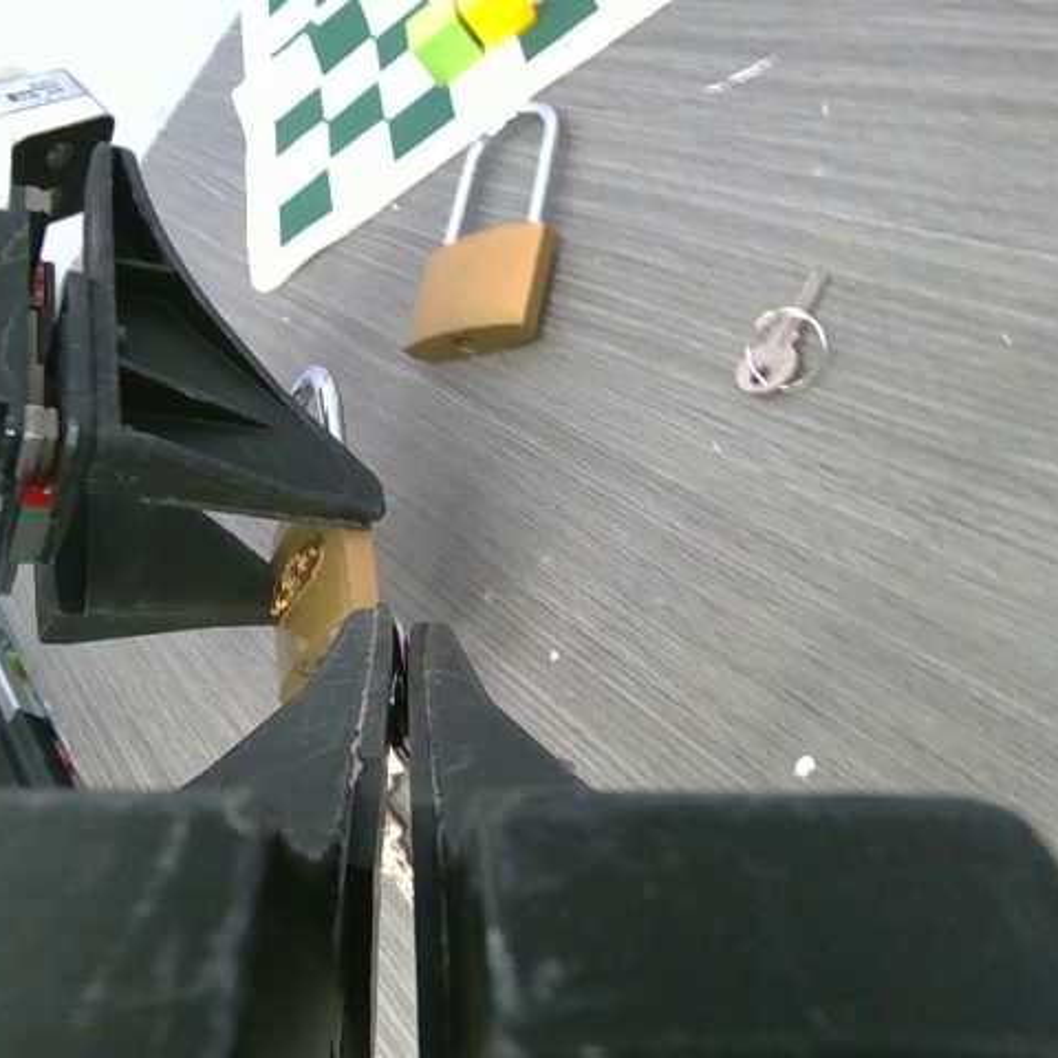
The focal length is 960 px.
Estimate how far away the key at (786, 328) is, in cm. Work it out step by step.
Physical size ≈ 4.0 cm
Endpoints: (759, 394), (809, 274)
Size in the image = sqrt((809 - 759)^2 + (394 - 274)^2) = 130 px
Distance = focal length * physical size / size in the image = 960 * 4.0 / 130 = 29.5 cm
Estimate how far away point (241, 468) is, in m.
0.233
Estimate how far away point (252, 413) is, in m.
0.245
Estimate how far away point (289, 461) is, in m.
0.246
